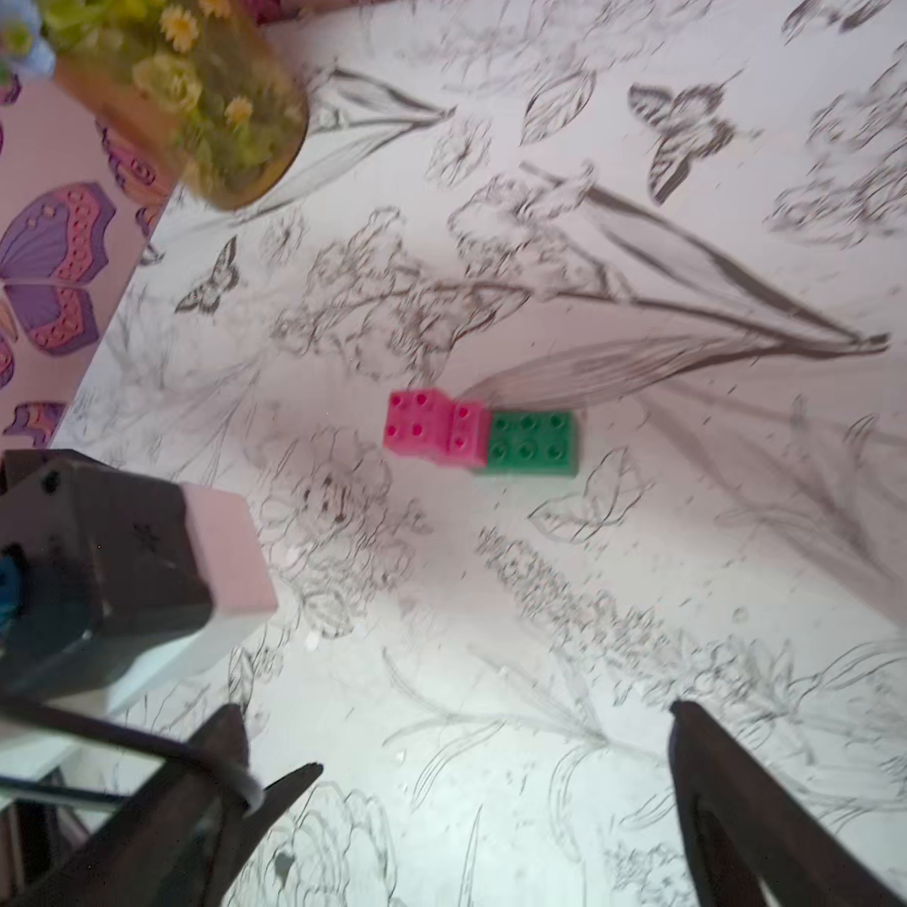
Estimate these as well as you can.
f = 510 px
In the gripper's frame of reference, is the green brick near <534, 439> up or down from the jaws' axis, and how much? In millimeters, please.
The gripper should go 38 mm down.

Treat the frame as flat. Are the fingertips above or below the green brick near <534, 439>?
The fingertips appear below the green brick near <534, 439> in the frame.

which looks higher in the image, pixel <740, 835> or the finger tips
In the image, the finger tips appear higher than pixel <740, 835>.

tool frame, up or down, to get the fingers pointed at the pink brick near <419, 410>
It's down in the gripper's frame.

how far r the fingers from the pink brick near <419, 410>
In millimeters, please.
The pink brick near <419, 410> is 197 mm away.

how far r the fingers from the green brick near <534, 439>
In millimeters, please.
The green brick near <534, 439> is 203 mm away.

